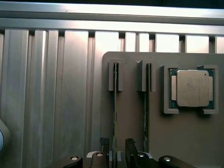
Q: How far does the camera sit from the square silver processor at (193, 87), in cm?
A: approximately 16.9 cm
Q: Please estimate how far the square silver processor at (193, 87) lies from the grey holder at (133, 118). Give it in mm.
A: approximately 78 mm
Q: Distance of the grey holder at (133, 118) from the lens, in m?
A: approximately 0.181 m
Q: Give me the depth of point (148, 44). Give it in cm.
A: approximately 19.6 cm
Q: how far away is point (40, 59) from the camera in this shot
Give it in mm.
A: approximately 194 mm
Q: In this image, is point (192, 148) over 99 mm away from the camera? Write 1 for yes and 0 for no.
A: 1
